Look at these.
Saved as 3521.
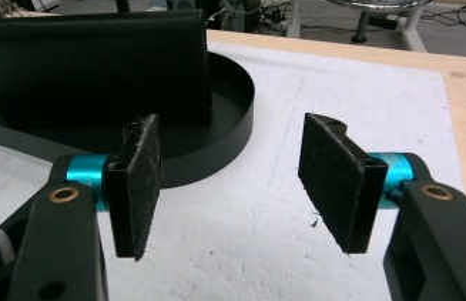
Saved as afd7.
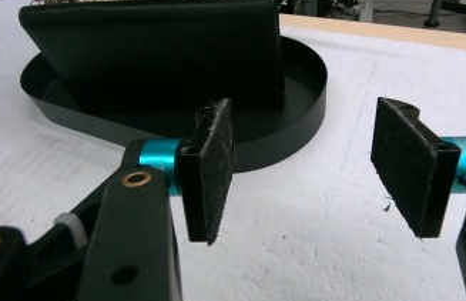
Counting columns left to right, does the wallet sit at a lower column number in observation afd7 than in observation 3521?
no
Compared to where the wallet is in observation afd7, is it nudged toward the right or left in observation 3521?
left
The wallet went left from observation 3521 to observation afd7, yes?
no
